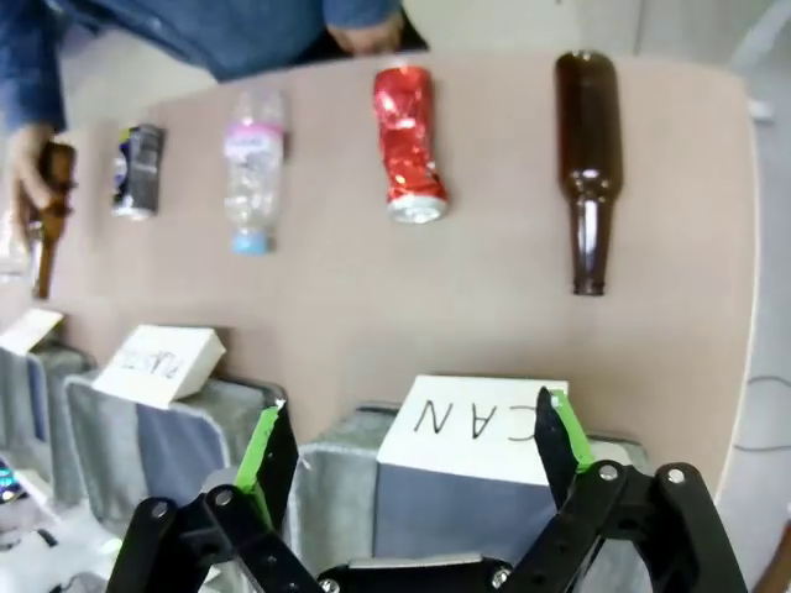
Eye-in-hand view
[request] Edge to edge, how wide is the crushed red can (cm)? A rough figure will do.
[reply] 4 cm
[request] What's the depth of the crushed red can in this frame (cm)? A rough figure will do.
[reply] 34 cm
